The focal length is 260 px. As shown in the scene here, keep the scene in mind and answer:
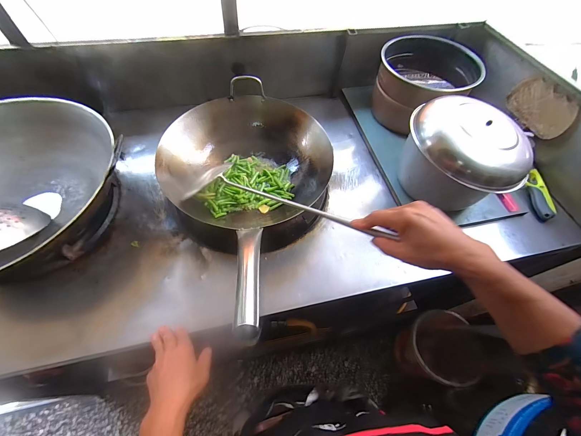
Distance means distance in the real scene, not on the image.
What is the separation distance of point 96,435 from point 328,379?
0.854 m

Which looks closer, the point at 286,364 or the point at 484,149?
the point at 484,149

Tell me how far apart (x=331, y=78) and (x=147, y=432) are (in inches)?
31.69

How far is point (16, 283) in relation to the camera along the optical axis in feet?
1.573

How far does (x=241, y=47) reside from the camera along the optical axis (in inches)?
25.76

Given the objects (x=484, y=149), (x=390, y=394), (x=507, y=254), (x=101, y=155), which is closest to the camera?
(x=484, y=149)

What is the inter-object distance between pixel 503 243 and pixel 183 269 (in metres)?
0.729

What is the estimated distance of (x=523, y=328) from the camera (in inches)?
10.26

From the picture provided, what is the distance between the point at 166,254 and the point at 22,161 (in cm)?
39.3

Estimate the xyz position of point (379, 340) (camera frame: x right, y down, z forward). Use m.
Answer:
(0.377, 0.521, 1.109)

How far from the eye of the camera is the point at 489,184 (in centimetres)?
46.3

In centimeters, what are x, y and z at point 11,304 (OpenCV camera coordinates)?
(-50.3, 15.6, 46.9)

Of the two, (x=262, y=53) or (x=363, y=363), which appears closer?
(x=262, y=53)

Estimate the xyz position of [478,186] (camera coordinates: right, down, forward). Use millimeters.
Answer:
(341, -57, 472)

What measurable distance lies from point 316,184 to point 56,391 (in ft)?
3.781

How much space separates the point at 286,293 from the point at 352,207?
25.0 cm

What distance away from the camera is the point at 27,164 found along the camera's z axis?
22.61 inches

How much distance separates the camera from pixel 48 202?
541mm

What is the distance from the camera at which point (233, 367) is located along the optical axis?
1.039m

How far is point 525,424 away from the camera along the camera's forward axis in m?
0.454

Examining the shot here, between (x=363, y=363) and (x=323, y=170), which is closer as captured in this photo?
(x=323, y=170)

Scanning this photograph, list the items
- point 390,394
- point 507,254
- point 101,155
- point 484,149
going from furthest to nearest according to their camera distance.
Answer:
point 390,394 > point 507,254 > point 101,155 > point 484,149

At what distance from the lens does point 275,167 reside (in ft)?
2.052
